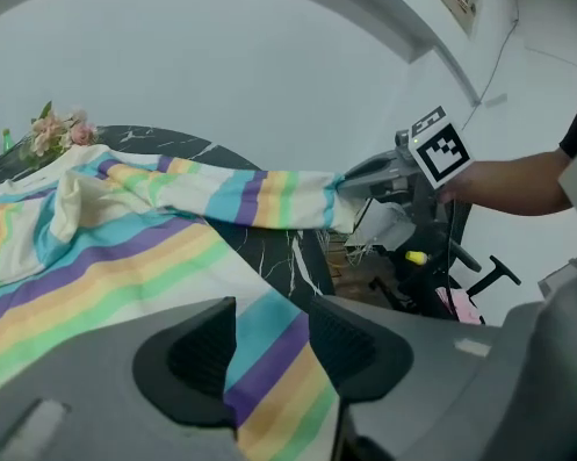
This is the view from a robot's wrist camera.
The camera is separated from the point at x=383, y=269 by 140.8 centimetres.
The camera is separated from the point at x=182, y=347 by 5.0 centimetres.
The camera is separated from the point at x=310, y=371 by 13.2 centimetres.
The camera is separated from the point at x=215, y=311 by 7.6 centimetres.
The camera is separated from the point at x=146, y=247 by 14.9 centimetres.
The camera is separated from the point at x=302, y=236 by 26.2 centimetres.
